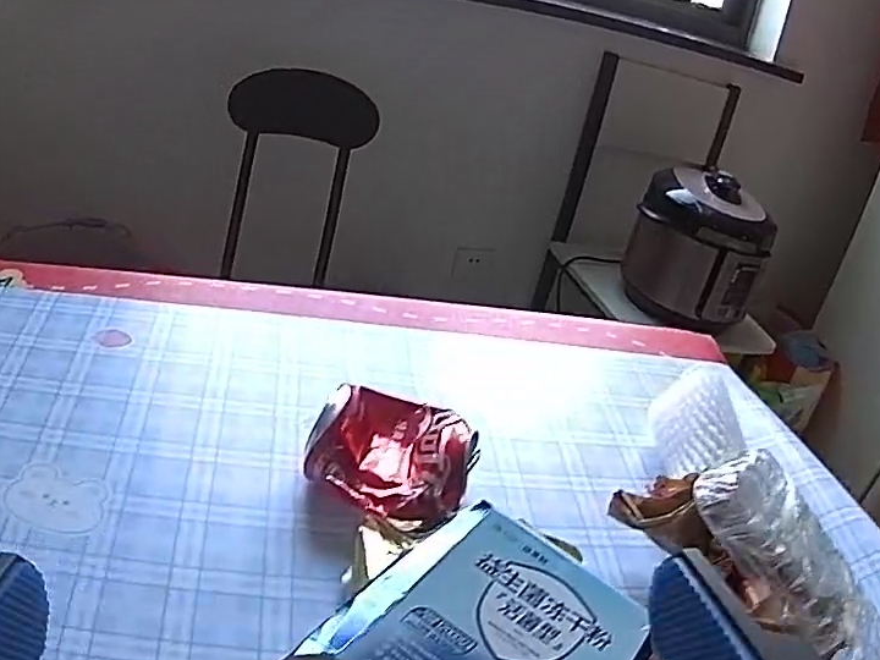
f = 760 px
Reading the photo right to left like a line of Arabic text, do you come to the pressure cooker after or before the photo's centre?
Before
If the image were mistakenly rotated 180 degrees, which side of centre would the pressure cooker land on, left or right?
Left
